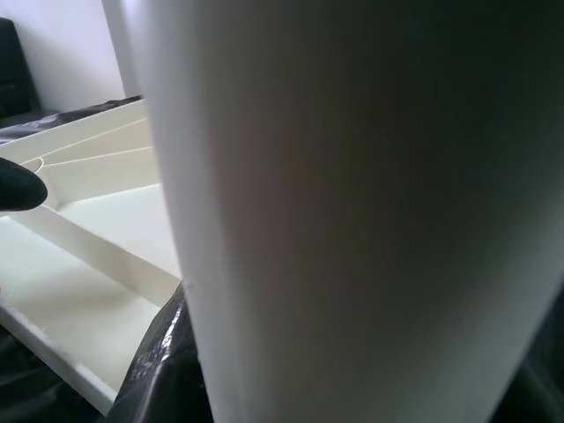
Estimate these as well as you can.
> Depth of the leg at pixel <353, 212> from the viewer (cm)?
4.6 centimeters
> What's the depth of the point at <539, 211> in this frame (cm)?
5.1 centimeters
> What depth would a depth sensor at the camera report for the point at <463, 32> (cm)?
3.8 centimeters
